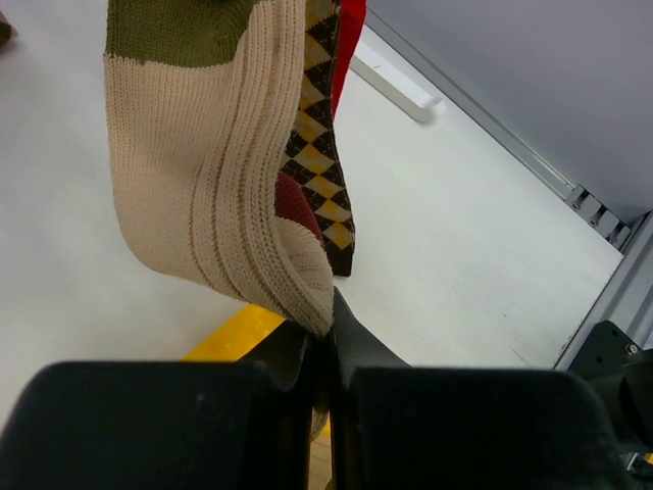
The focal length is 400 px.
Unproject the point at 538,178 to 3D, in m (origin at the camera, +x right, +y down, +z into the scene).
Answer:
(0.271, -0.089, 0.511)

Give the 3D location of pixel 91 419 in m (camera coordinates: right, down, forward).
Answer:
(-0.019, 0.014, 0.031)

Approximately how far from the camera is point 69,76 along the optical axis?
406 millimetres

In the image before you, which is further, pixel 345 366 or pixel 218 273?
pixel 218 273

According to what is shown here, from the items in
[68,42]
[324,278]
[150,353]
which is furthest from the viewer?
[68,42]

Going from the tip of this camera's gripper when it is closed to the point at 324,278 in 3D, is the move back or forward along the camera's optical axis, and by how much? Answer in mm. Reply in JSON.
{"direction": "back", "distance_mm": 34}

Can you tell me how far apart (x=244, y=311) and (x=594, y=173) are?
50.9 cm

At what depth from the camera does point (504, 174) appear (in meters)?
0.48

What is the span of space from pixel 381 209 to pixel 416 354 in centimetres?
15.1

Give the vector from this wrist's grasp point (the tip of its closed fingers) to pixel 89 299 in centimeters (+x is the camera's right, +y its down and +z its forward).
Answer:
(-18.9, 2.4, 17.1)

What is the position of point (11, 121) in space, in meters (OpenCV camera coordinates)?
(-0.296, -0.117, 0.371)

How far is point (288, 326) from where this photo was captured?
103mm

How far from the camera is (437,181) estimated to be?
45.5cm

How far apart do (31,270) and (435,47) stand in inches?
22.88

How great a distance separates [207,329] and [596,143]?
0.54 metres

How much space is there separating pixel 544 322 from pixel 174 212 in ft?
1.35

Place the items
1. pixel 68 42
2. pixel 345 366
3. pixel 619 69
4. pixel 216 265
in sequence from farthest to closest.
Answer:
pixel 619 69 > pixel 68 42 > pixel 216 265 > pixel 345 366

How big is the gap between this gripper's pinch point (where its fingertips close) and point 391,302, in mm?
241

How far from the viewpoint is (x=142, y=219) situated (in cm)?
11.4

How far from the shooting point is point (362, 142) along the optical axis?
1.491 ft

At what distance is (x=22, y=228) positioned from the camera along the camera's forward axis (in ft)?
1.09

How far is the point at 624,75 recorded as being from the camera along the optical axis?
464 mm

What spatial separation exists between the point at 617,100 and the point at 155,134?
0.57 meters

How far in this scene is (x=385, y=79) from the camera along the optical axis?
479 millimetres

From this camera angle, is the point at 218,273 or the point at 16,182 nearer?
the point at 218,273

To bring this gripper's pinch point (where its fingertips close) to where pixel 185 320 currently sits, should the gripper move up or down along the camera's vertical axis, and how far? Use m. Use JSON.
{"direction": "down", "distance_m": 0.042}

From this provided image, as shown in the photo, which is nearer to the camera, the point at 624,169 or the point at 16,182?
the point at 16,182
